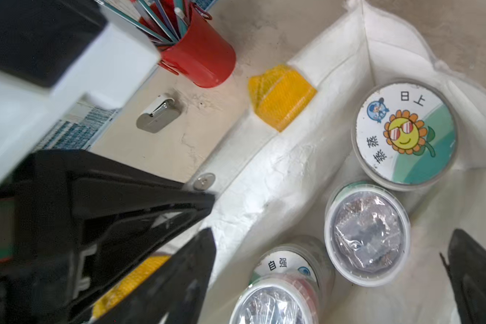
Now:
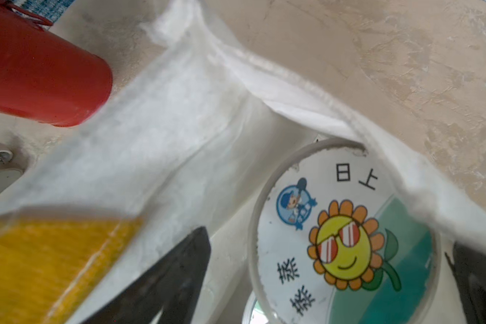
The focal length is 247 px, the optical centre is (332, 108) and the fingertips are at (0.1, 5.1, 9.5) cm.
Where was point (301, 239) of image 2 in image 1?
[380, 127]
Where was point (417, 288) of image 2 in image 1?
[444, 157]
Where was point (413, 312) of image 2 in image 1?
[441, 168]
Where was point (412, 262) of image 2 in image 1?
[442, 143]
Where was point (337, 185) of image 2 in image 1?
[401, 102]
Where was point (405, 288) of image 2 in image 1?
[437, 156]
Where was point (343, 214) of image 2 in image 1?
[403, 117]
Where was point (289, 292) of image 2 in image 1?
[373, 151]
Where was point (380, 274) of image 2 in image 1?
[423, 148]
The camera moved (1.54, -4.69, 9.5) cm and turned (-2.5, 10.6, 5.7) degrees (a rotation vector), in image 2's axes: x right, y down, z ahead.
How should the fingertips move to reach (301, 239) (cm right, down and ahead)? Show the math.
Match in image 1: (380, 127)
Lens distortion: small
With the camera's turn undone = (380, 127) rotated by (2.5, -10.6, -5.7) degrees = (335, 113)
Disparity in y = 113 − 239 = -126 px
Pixels from centre = 113 − 108 = 5 px
Depth = (focal length × move down − pixels from centre × move ahead) / disparity = (247 × (-4.69) − 5 × 9.5) / (-126) = (-1158.43 − 47.5) / (-126) = -1205.93 / (-126) = 9.6 cm
Right of the camera ≈ -1.2 cm
Down from the camera ≈ 4.8 cm
From the fingertips = (right, down, depth) − fingertips = (-1.2, 4.8, 9.6) − (0.1, 5.1, 9.5) = (-1.3, -0.3, 0.1) cm
If I closed now, would that point be between the fingertips? yes
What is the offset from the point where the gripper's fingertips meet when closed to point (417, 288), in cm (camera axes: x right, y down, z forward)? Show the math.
Match in image 1: (444, 157)
Lens distortion: small
With the camera's turn undone = (444, 157) rotated by (2.5, -10.6, -5.7) degrees = (396, 135)
Disparity in y = 135 − 288 = -153 px
Pixels from centre = 135 − 108 = 27 px
Depth = (focal length × move down − pixels from centre × move ahead) / disparity = (247 × (-4.69) − 27 × 9.5) / (-153) = (-1158.43 − 256.5) / (-153) = -1414.93 / (-153) = 9.2 cm
Right of the camera ≈ 3.2 cm
Down from the camera ≈ 6.2 cm
From the fingertips = (right, down, depth) − fingertips = (3.2, 6.2, 9.2) − (0.1, 5.1, 9.5) = (3.1, 1.1, -0.3) cm
If I closed now, would that point be between the fingertips? maybe
